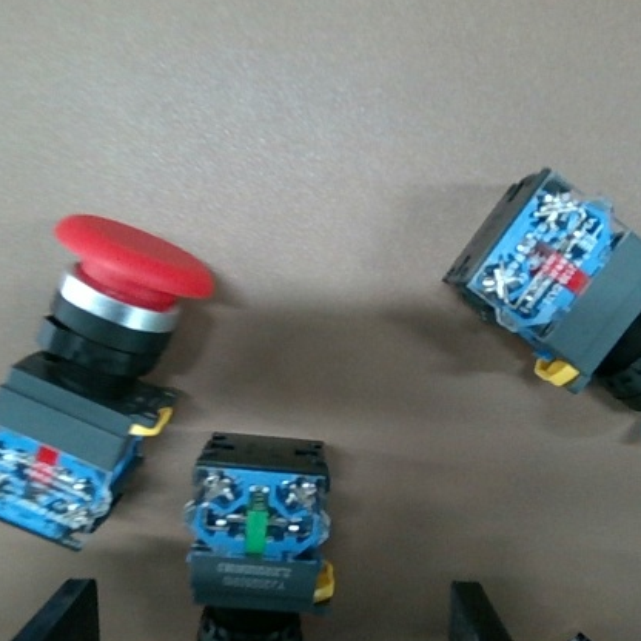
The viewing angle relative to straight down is 7°.
